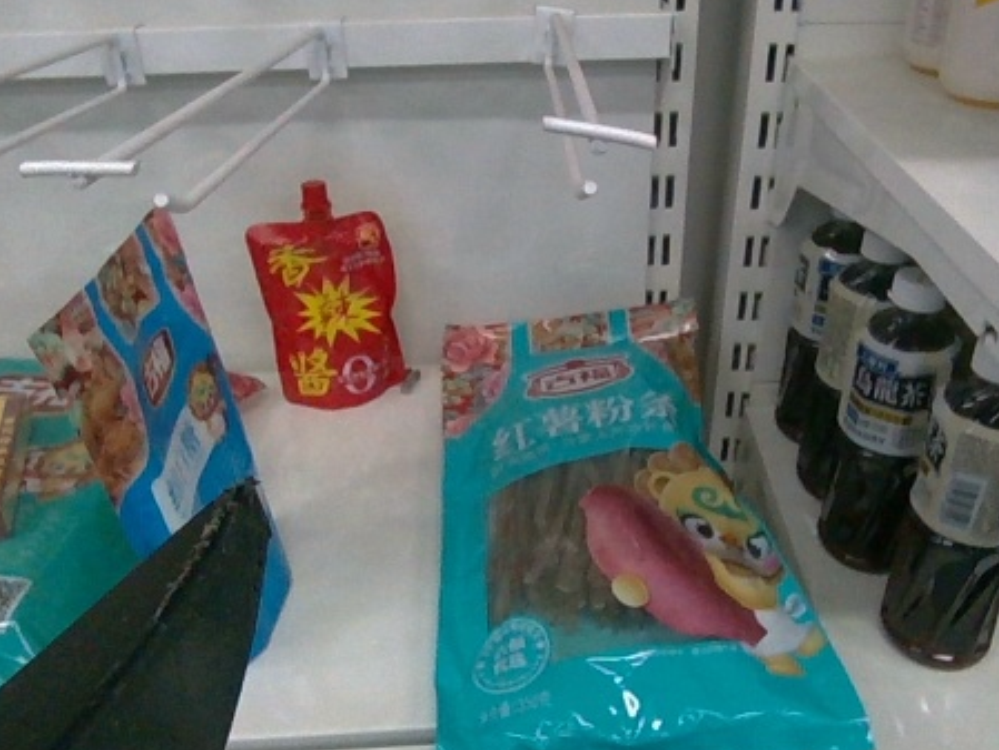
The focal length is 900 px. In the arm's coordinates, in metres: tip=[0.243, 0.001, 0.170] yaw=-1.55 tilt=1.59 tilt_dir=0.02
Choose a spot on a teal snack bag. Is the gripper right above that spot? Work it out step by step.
Teal snack bag: at (626, 548)
Spot straight below the gripper: below the image
Gap right in the image ≈ 0.032 m
Gap up in the image ≈ 0.279 m
Image right, in the arm's axes = (cos(yaw), sin(yaw)) = (cos(-1.55), sin(-1.55)) = (0.021, -1.000)
Image up, in the arm's axes = (-sin(yaw), cos(yaw)) = (1.000, 0.021)
Move = gap right × image right + gap up × image up = 0.032 × (0.021, -1.000) + 0.279 × (1.000, 0.021) = (0.280, -0.026) m
New position = tip + move = (0.243, 0.001) + (0.280, -0.026) = (0.523, -0.025) m
Distance to move = √(0.280² + (-0.026)²) = 0.281 m
Lined up (within 0.02 m)? 0.281 ≥ 0.02, so no
